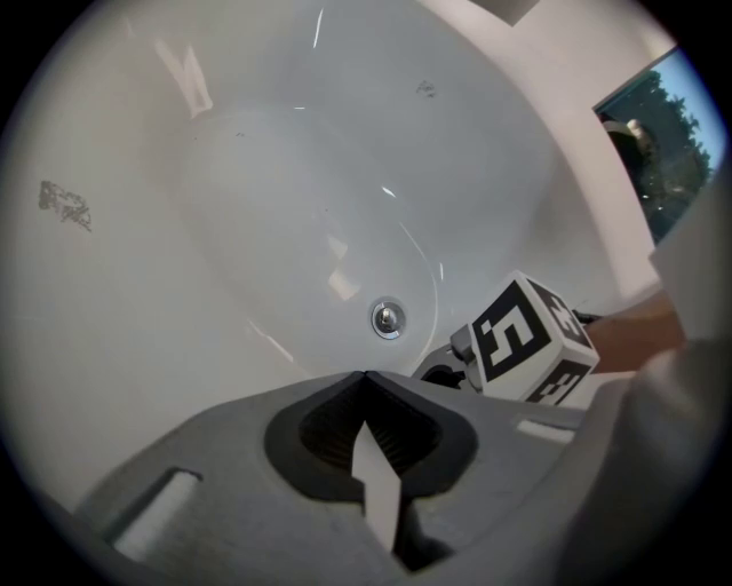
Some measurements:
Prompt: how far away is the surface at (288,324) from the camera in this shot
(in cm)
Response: Close to 26.7 centimeters.

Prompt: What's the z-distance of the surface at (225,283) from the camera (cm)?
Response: It's 24.4 centimeters away.

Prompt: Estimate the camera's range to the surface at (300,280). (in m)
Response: I'd say 0.284 meters.

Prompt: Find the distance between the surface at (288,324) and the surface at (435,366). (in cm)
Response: Estimated: 22.6 centimeters.

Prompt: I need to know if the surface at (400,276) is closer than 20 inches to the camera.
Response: yes

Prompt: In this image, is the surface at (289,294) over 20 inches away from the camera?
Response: no

